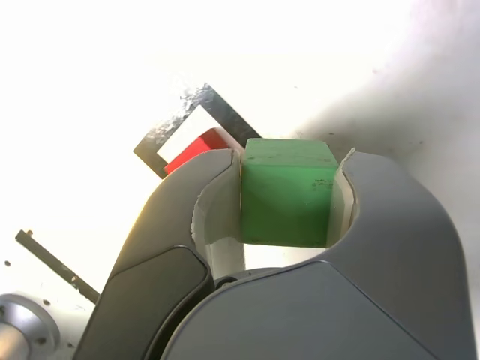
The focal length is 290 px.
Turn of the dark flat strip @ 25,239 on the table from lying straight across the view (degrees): 43
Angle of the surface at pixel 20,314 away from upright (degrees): 59
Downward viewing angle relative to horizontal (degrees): 68
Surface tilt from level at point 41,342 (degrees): 29
